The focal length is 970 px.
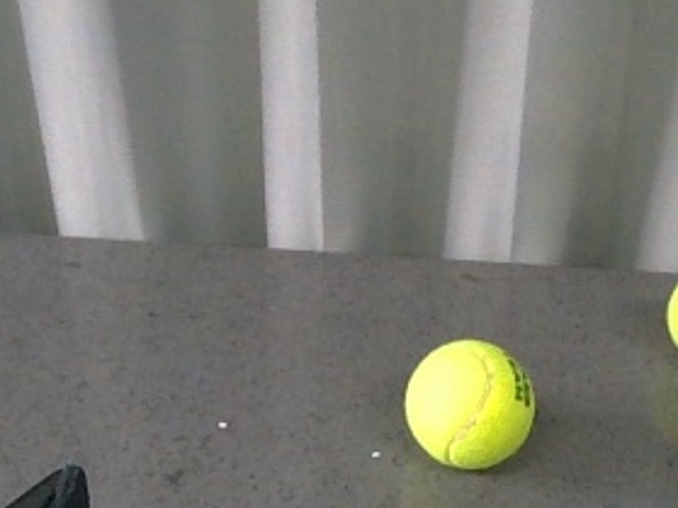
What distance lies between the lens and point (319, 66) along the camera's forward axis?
2.074 feet

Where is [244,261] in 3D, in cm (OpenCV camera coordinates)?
(-6.7, 0.6, 70.1)

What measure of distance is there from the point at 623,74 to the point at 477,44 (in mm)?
101

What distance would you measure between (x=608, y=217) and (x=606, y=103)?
0.093 m

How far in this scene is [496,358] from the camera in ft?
1.596

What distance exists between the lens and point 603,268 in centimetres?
72.2

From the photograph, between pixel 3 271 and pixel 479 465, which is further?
pixel 3 271

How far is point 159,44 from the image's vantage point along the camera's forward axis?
662mm

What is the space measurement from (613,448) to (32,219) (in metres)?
0.468

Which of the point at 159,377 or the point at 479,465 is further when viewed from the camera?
the point at 159,377

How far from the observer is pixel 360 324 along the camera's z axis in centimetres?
63.2

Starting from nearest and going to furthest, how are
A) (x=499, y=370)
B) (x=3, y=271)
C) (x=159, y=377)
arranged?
(x=499, y=370)
(x=159, y=377)
(x=3, y=271)

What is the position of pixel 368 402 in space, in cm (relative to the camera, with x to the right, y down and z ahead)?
(1.7, 8.6, 55.5)

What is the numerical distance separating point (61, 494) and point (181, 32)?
0.602 meters

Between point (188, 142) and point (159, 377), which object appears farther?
point (188, 142)

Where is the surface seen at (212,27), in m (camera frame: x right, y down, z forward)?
(-0.083, -0.150, 0.661)

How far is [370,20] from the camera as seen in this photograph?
0.631 meters

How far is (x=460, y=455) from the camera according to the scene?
48.2cm

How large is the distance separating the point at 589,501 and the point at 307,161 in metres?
0.309

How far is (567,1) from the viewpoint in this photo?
0.606 m

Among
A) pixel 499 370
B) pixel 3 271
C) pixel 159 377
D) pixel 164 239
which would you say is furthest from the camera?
pixel 164 239

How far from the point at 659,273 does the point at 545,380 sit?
0.587 ft

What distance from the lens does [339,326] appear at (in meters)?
0.628
